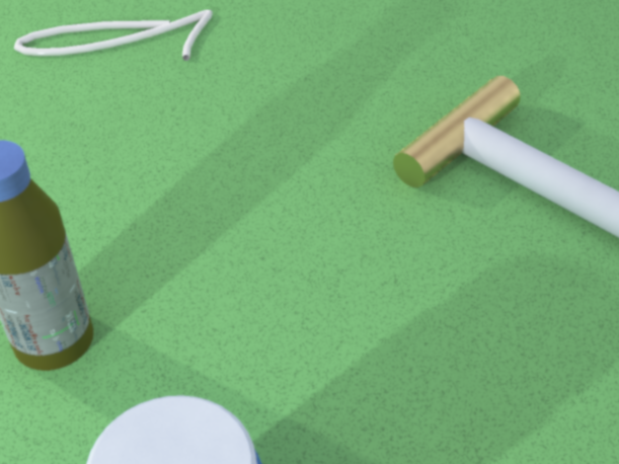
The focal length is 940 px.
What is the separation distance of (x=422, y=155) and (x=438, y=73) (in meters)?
0.13

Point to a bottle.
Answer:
[25,258]

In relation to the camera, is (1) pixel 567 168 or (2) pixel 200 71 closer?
(1) pixel 567 168

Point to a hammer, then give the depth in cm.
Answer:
[566,188], 59.6 cm

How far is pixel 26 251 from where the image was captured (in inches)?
18.15

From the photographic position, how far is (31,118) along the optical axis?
68.4cm

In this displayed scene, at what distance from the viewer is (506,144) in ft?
2.03

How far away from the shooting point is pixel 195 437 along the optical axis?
0.38 m

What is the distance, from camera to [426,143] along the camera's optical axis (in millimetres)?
619

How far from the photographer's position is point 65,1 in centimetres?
79.0

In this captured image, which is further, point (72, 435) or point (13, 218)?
point (72, 435)

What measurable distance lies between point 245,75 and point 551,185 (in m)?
0.25

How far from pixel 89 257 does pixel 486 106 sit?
28.5 centimetres

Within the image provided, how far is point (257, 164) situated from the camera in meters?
0.65

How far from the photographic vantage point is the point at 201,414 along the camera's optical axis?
0.39 m

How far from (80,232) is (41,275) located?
0.13 m

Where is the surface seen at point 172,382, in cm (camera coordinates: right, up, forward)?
(-7.6, -8.4, 52.2)

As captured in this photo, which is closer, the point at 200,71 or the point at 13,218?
the point at 13,218

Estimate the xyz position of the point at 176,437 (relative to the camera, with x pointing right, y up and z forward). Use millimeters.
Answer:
(-54, -84, 382)
